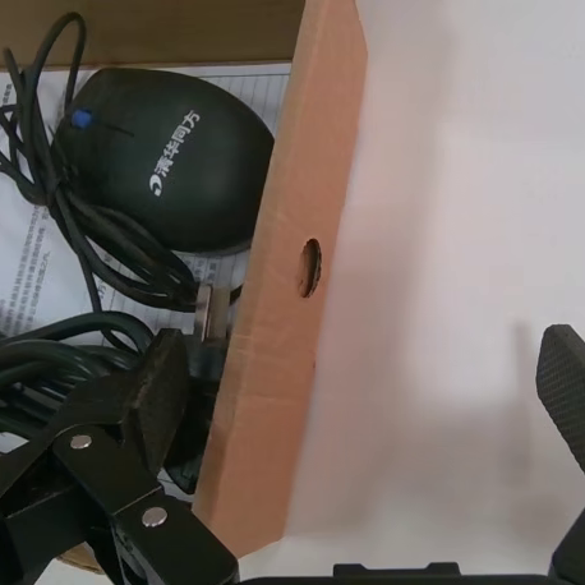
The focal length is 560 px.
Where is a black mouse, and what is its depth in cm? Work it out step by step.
Pixel: (161, 141)
Edge pixels: (133, 217), (212, 84)
Apparent span = √((212 − 133)² + (217 − 84)²) = 155 px
Actual span ≈ 5.4 cm
Depth = focal length × actual span ÷ apparent span = 560 × 5.4 ÷ 155 = 19.5 cm
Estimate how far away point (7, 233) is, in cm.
24.4
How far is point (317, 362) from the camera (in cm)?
19.6
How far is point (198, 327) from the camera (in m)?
0.19
